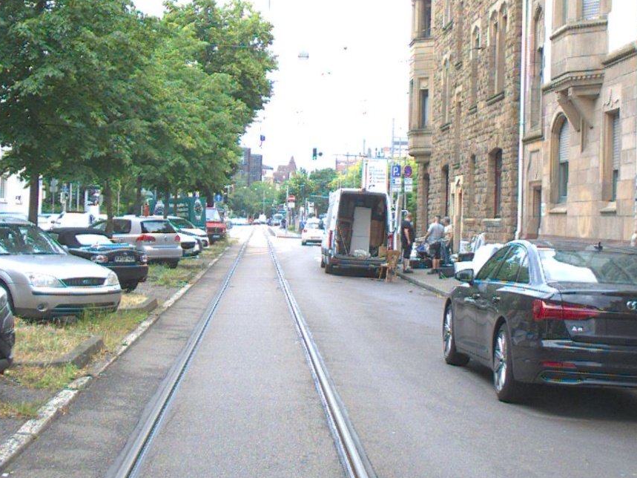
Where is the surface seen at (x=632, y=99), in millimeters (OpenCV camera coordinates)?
(5990, -2538, 23063)

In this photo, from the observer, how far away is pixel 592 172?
25.8m

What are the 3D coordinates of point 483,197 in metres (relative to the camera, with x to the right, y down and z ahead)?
(5.03, -1.22, 36.85)

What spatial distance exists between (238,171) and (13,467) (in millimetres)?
57432

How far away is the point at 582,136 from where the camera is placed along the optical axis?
26.6m

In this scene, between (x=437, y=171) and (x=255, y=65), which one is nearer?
(x=437, y=171)

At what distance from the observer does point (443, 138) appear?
153 ft

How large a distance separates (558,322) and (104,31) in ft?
37.7

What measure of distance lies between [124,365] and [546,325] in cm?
443

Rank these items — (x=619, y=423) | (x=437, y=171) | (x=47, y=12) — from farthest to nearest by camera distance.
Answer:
1. (x=437, y=171)
2. (x=47, y=12)
3. (x=619, y=423)

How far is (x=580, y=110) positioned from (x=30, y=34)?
12.4m

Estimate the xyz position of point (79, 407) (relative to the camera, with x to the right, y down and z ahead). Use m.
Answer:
(-1.91, 1.28, 9.52)

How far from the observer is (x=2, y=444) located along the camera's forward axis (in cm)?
765

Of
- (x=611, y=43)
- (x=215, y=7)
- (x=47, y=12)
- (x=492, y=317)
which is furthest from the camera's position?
(x=215, y=7)

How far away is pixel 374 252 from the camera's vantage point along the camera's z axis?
38.0 metres

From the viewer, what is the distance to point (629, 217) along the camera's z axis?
75.7ft

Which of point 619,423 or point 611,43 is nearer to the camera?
point 619,423

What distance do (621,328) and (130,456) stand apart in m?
4.50

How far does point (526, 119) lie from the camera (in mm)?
32145

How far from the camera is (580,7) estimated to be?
25.4 metres

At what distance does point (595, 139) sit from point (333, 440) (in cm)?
1807

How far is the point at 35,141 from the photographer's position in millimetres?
19672

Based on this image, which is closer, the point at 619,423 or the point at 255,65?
the point at 619,423
